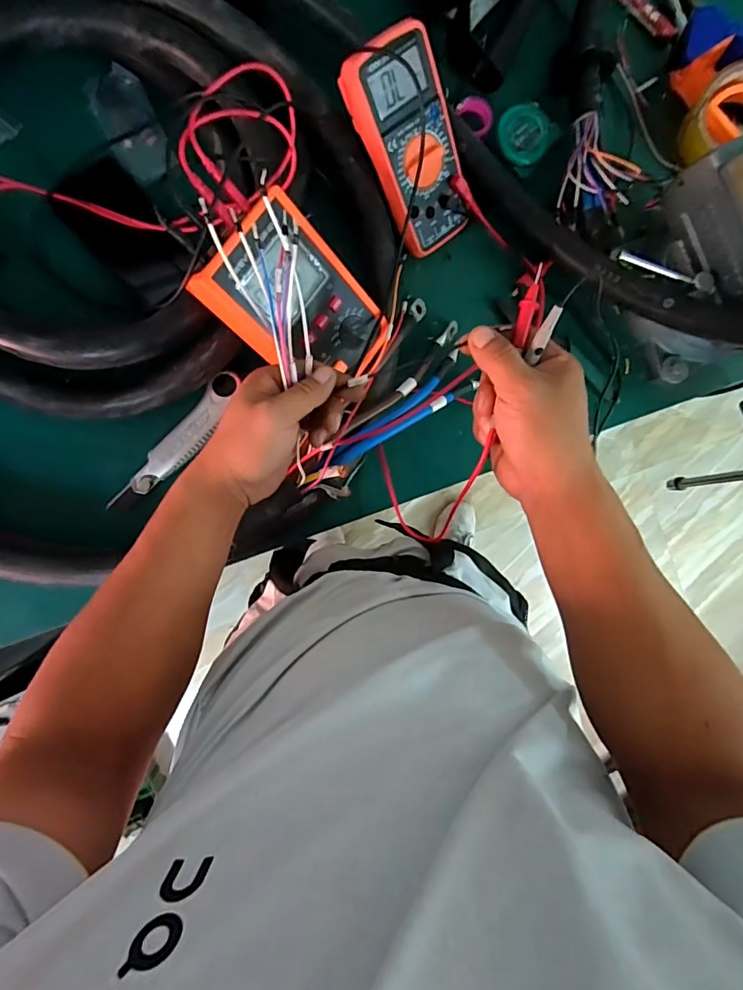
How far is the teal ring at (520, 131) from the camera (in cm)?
50.2
